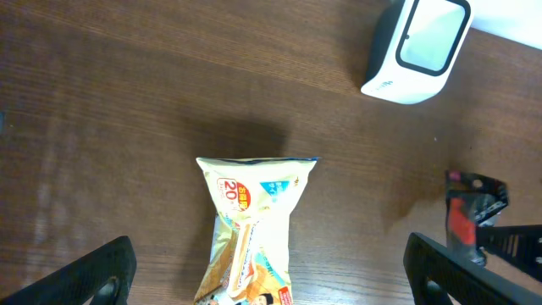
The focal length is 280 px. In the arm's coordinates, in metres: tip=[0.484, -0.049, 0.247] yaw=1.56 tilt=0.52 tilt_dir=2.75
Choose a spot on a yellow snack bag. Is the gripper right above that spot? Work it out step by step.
Yellow snack bag: pixel (257, 185)
Going straight down, the gripper lands at: (232, 191)
Gap right in the picture ~ 0.026 m
Gap up in the picture ~ 0.003 m
Picture right, in the arm's axes = (cos(yaw), sin(yaw)) = (cos(1.56), sin(1.56)) = (0.011, 1.000)
Picture up, in the arm's axes = (-sin(yaw), cos(yaw)) = (-1.000, 0.011)
Move = gap right * picture right + gap up * picture up = 0.026 * (0.011, 1.000) + 0.003 * (-1.000, 0.011) = (-0.003, 0.026) m
Target = tip + move = (0.484, -0.049) + (-0.003, 0.026) = (0.481, -0.023) m
Distance to move = sqrt((-0.003)**2 + 0.026**2) = 0.026 m
Lined up (within 0.02 m)? 0.026 >= 0.02, so no
